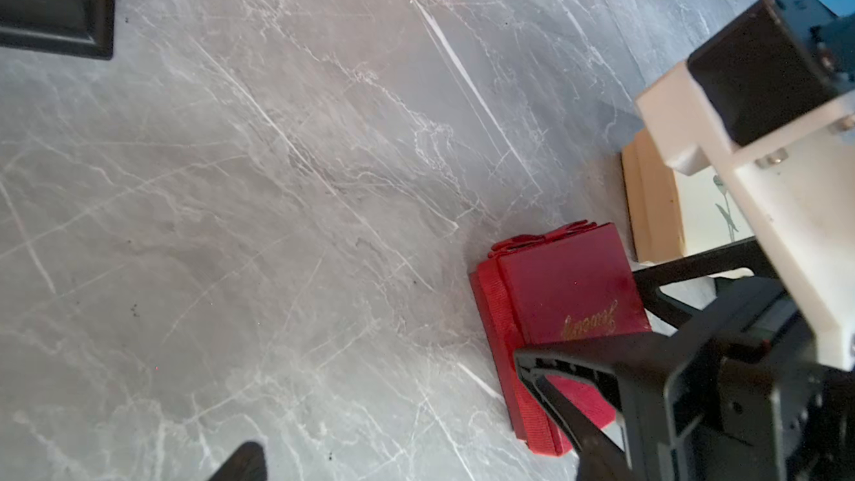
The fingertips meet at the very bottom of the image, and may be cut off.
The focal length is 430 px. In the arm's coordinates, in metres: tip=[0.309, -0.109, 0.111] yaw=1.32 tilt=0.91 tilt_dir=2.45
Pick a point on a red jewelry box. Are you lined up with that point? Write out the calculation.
Red jewelry box: pixel (552, 284)
Where the gripper would land if lowered vertically: (309, 423)
Gap right in the image: about 0.101 m
Gap up in the image: about 0.055 m
Image right, in the arm's axes = (cos(yaw), sin(yaw)) = (cos(1.32), sin(1.32)) = (0.248, 0.969)
Image up, in the arm's axes = (-sin(yaw), cos(yaw)) = (-0.969, 0.248)
Move = gap right * image right + gap up * image up = 0.101 * (0.248, 0.969) + 0.055 * (-0.969, 0.248) = (-0.028, 0.112) m
New position = tip + move = (0.309, -0.109) + (-0.028, 0.112) = (0.281, 0.003) m
Length of the move = sqrt((-0.028)^2 + 0.112^2) = 0.115 m
Lined up (within 0.02 m)? 0.115 >= 0.02, so no
